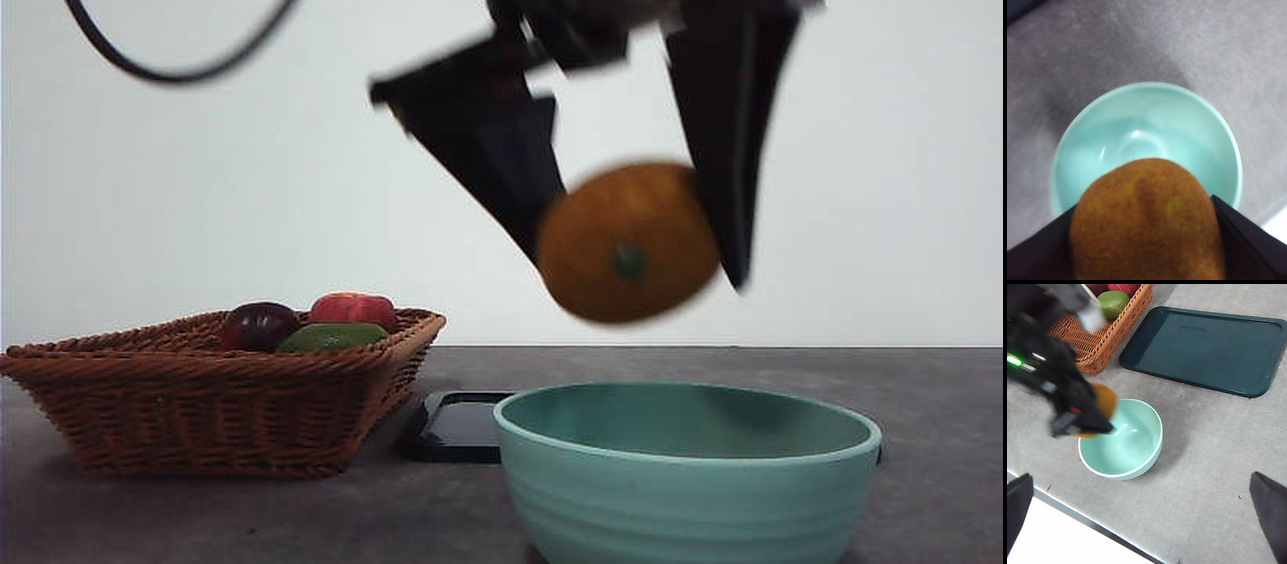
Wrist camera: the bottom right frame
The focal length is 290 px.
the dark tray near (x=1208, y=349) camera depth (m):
0.51
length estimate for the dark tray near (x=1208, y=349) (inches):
11
